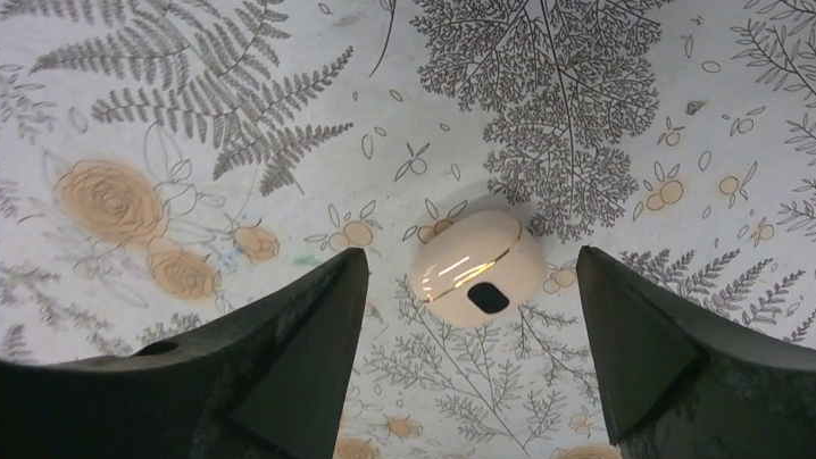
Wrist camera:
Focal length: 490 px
To line the gripper up with the cream charging case seen at (477, 273), it needs to move 0.2 cm to the right.
The along-axis distance from the fingertips to the cream charging case seen at (477, 273) works out to 1.9 cm.
